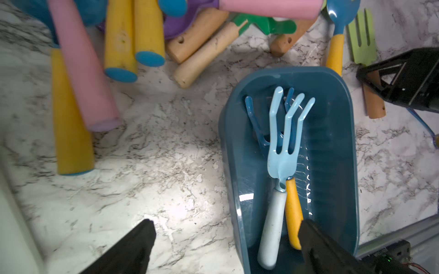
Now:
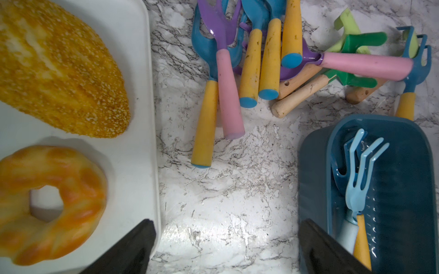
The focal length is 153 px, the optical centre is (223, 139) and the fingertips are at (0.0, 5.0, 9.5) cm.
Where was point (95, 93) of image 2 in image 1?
out of view
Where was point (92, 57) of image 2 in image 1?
out of view
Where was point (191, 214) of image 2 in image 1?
[88, 229]
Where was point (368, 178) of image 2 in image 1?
[298, 139]
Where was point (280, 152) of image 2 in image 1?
[196, 130]
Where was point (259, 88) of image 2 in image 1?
[133, 51]
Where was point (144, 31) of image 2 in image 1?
out of view
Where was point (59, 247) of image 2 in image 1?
out of view
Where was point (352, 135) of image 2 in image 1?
[271, 97]
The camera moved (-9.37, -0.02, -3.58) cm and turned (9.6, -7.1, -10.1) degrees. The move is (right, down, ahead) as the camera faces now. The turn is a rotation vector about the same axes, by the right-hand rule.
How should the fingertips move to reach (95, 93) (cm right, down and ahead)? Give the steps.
In image 1: out of view, so can't triangulate
Depth by eye ≈ 14.4 cm
Right of the camera ≈ -12.1 cm
Down from the camera ≈ -4.1 cm
Offset = (right, down, depth) - fingertips = (-12.1, -4.1, 14.4) - (0.0, 5.0, 9.5) = (-12.1, -9.1, 4.9) cm
Is that point where the fingertips would close? no
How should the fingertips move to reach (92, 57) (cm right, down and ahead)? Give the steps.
In image 1: out of view, so can't triangulate
Depth by eye ≈ 14.5 cm
Right of the camera ≈ -12.4 cm
Down from the camera ≈ -7.3 cm
Offset = (right, down, depth) - fingertips = (-12.4, -7.3, 14.5) - (0.0, 5.0, 9.5) = (-12.4, -12.3, 5.0) cm
Is that point where the fingertips would close? no
